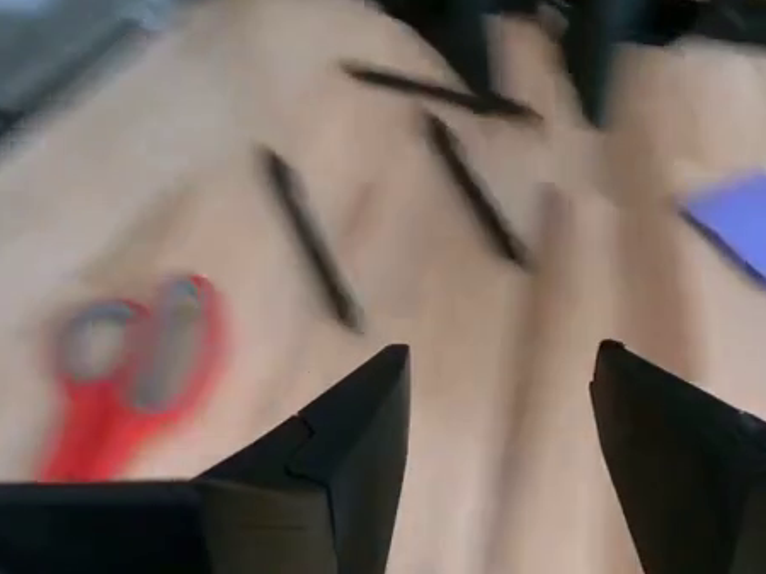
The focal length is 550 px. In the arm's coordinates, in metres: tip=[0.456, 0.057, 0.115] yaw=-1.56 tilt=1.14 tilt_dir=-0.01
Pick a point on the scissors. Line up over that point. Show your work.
Scissors: at (137, 355)
Going straight down, the gripper lands at: (469, 561)
Offset right in the image ≈ -0.142 m
Offset up in the image ≈ 0.074 m
Image right, in the arm's axes = (cos(yaw), sin(yaw)) = (cos(-1.56), sin(-1.56)) = (0.011, -1.000)
Image up, in the arm's axes = (-sin(yaw), cos(yaw)) = (1.000, 0.011)
Move = offset right * image right + offset up * image up = -0.142 * (0.011, -1.000) + 0.074 * (1.000, 0.011) = (0.072, 0.143) m
Target = tip + move = (0.456, 0.057) + (0.072, 0.143) = (0.528, 0.200) m
Length of the move = sqrt(0.072^2 + 0.143^2) = 0.160 m
Lined up to begin with (within 0.02 m)? 0.160 >= 0.02, so no
